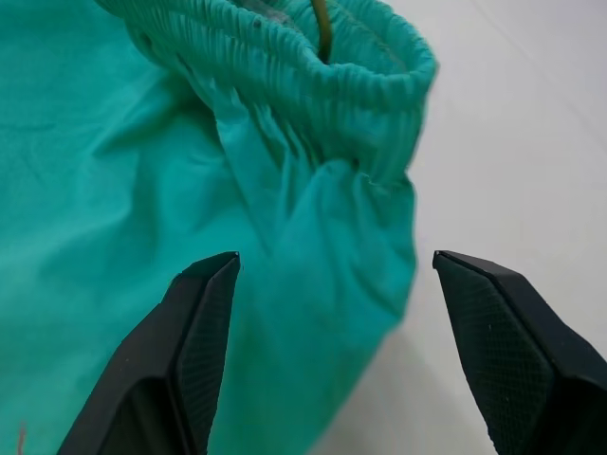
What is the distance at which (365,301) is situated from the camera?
11.8cm

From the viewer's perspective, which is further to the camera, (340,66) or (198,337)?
(340,66)

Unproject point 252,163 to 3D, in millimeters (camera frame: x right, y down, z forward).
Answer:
(-17, -24, 138)

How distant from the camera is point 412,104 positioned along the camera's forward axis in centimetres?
10.0

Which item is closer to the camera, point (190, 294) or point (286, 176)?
point (190, 294)

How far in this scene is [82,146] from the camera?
0.15 meters

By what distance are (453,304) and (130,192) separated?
120 millimetres

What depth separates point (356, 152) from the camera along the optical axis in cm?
11.6

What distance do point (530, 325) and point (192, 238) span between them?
0.11 m

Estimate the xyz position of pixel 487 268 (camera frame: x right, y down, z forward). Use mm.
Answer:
(41, 9, 82)

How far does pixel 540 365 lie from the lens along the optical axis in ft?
0.20

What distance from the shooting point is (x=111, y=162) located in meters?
0.15

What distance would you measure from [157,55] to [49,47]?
0.06 metres

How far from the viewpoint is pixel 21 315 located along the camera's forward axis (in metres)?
0.12

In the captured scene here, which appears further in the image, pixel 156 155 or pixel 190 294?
pixel 156 155

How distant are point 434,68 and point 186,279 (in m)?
0.09

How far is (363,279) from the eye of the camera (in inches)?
4.67

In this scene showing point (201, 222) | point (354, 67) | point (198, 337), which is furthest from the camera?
point (201, 222)

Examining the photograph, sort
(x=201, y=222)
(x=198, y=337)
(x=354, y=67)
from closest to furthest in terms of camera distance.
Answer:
(x=198, y=337)
(x=354, y=67)
(x=201, y=222)

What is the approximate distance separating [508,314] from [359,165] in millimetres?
65

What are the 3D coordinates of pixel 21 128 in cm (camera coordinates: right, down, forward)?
(-11.5, -4.1, 15.3)

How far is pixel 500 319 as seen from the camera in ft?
0.24

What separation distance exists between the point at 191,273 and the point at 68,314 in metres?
0.07
